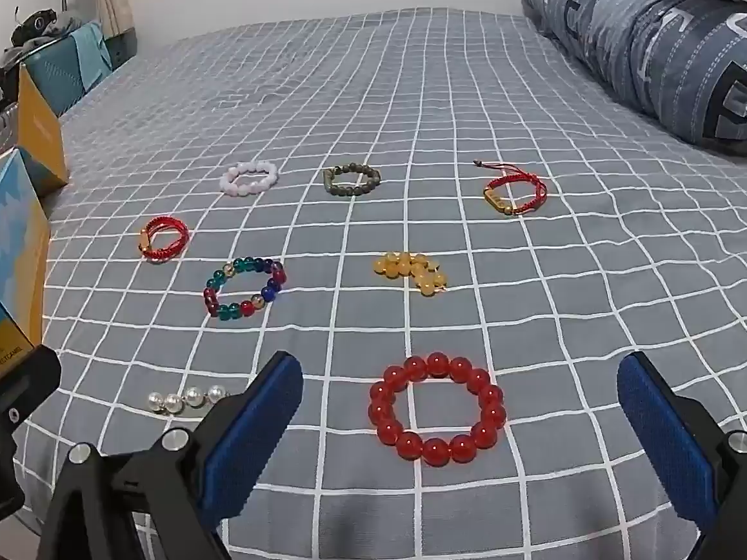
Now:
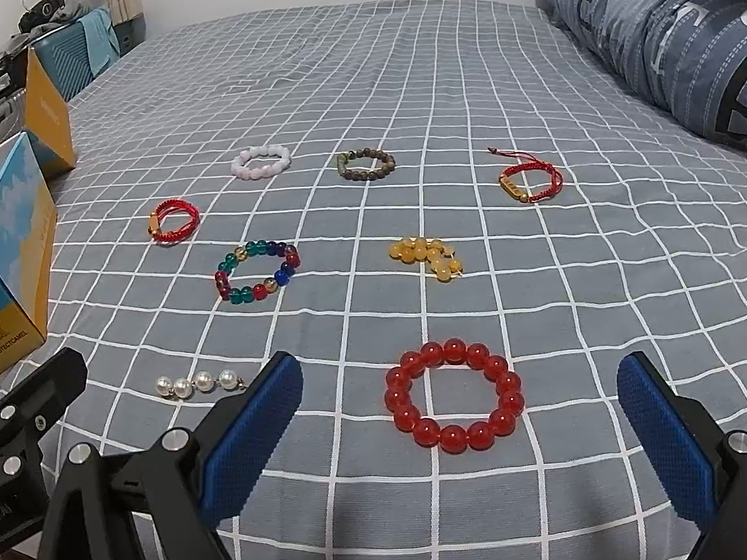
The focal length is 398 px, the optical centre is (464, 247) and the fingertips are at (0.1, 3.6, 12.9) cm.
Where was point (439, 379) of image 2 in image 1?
[423, 393]
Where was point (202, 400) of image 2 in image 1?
[192, 414]
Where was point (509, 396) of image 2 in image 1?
[491, 409]
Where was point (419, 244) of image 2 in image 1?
[403, 259]
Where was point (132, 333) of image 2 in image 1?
[124, 350]
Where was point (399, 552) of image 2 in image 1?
out of view
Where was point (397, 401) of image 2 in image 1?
[381, 415]
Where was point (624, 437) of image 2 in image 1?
[607, 447]
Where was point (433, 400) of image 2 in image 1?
[416, 414]
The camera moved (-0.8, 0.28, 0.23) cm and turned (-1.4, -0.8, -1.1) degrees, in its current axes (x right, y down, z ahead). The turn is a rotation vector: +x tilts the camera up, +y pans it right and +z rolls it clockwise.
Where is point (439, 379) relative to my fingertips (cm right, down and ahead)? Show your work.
Same point in image 1: (423, 393)
Lens distortion: too large to triangulate
Depth by eye ≈ 21.3 cm
Right of the camera ≈ -1.4 cm
Down from the camera ≈ 7.4 cm
From the fingertips = (right, down, depth) − fingertips = (-1.4, 7.4, 21.3) − (0.1, 3.6, 12.9) = (-1.5, 3.8, 8.4) cm
Would the fingertips close on that exact spot? no
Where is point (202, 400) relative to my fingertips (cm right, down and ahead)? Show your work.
Same point in image 1: (192, 414)
Lens distortion: too large to triangulate
Depth by eye ≈ 17.8 cm
Right of the camera ≈ -15.0 cm
Down from the camera ≈ 8.7 cm
From the fingertips = (right, down, depth) − fingertips = (-15.0, 8.7, 17.8) − (0.1, 3.6, 12.9) = (-15.1, 5.1, 4.9) cm
Would the fingertips close on that exact spot? no
